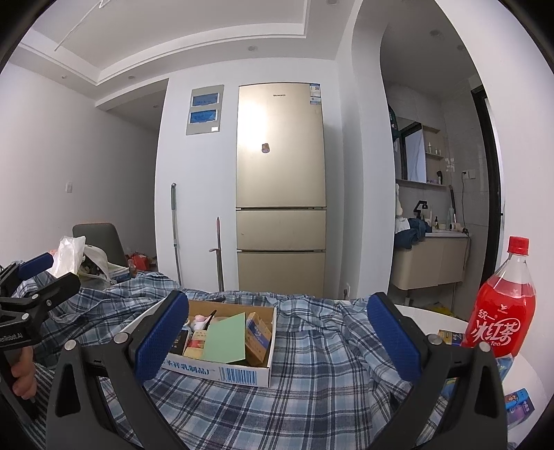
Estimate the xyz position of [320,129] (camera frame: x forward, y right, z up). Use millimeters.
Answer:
(1143, 260, 600)

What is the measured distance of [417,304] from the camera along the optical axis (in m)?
1.699

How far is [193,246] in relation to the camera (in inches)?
69.85

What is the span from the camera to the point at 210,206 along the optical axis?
5.678 feet

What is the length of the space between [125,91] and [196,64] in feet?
3.262

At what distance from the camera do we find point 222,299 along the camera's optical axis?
48.7cm

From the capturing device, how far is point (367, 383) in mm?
214

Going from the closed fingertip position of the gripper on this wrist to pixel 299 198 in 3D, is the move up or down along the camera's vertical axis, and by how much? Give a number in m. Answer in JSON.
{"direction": "up", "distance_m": 0.222}

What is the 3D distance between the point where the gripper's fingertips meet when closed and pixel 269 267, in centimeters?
113.0

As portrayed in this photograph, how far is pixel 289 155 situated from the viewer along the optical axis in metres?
1.170

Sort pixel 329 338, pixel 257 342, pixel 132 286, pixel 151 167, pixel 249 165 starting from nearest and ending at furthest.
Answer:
1. pixel 257 342
2. pixel 329 338
3. pixel 132 286
4. pixel 249 165
5. pixel 151 167

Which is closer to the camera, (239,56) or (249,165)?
(249,165)

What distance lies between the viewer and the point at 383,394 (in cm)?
17.0

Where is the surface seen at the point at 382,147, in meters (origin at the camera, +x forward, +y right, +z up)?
(1.205, 0.699, 0.550)

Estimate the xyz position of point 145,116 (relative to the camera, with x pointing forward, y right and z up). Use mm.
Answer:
(2474, -2003, 1761)

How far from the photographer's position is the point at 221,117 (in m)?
1.645

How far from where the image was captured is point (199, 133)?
1.669m

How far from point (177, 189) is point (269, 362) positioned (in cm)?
181.8

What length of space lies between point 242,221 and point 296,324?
891mm

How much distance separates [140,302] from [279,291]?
93.7cm

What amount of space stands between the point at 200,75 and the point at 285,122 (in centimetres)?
128.6

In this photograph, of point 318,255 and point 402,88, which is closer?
point 318,255

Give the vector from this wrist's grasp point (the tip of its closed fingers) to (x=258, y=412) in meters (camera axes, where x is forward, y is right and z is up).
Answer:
(0.054, -0.022, -0.177)

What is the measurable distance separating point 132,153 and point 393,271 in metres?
3.760

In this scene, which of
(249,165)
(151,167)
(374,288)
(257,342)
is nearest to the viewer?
(257,342)

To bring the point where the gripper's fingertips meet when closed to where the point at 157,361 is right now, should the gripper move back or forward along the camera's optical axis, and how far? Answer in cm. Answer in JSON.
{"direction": "back", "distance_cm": 6.4}

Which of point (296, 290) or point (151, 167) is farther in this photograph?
point (151, 167)
